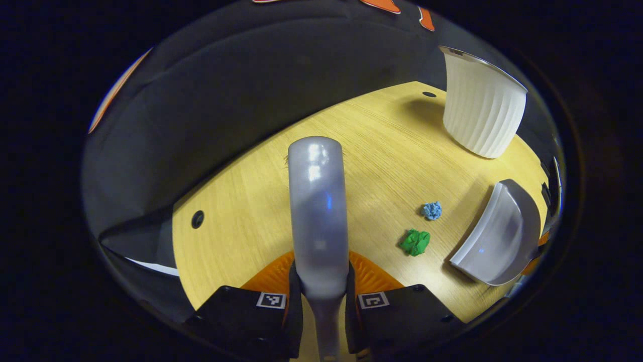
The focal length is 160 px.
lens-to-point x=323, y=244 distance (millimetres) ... 83
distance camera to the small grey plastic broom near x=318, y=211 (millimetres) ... 85
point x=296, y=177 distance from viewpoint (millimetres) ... 91
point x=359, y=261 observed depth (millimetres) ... 101
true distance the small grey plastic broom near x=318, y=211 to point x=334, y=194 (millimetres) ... 14
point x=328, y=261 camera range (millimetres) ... 82
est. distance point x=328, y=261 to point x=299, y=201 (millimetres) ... 43
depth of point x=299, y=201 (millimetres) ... 89
